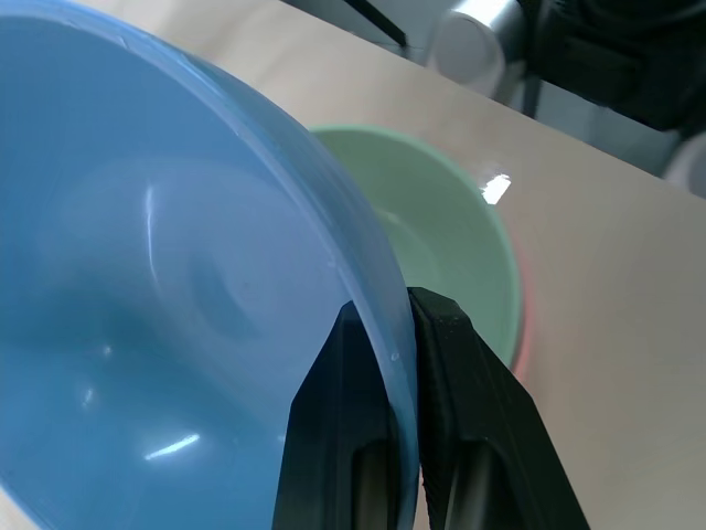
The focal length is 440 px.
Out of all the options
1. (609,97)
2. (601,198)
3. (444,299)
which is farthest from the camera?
(609,97)

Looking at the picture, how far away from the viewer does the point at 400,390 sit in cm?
6.3

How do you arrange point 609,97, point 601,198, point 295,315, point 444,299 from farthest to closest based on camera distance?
1. point 609,97
2. point 601,198
3. point 295,315
4. point 444,299

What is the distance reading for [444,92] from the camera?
0.248 meters

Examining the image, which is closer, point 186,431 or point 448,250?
point 186,431

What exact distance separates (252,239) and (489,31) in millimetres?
355

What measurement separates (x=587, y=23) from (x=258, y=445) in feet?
1.202

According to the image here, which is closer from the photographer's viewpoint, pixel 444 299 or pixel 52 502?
pixel 444 299

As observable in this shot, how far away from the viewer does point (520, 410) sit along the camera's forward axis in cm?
6.1

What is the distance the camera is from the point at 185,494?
0.471 ft

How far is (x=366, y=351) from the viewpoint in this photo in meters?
0.070

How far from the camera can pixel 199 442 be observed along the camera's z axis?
15.0 centimetres

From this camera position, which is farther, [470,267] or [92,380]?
[470,267]

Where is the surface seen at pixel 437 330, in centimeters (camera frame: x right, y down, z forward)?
(1.4, 1.0, 7.1)

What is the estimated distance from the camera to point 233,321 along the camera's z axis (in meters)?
0.145

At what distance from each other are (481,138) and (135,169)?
0.175 metres

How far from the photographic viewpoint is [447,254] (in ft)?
0.705

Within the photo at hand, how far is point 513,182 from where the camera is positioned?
21.9 cm

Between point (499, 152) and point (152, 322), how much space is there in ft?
0.600

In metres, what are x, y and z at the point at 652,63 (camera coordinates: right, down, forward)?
(0.221, -0.151, 0.317)

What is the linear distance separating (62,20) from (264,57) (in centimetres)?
27.0

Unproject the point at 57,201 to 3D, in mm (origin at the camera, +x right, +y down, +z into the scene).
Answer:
(-93, -21, 134)

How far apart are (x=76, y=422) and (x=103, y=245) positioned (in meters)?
0.063
